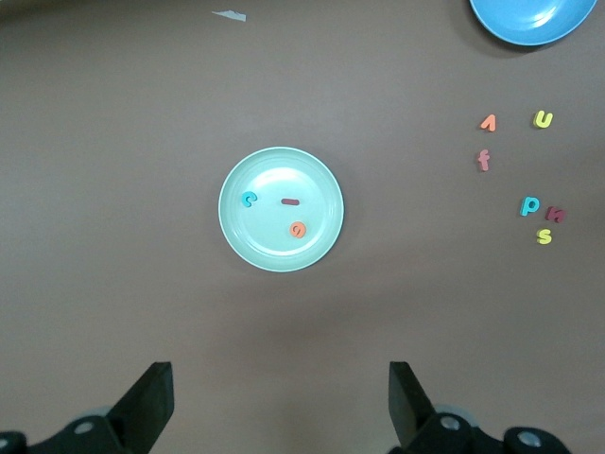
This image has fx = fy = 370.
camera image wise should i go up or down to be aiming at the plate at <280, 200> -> Move up in the image.
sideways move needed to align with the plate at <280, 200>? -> Looks like 3.1 centimetres to the left.
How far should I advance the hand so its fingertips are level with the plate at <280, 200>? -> Roughly 43.6 centimetres.
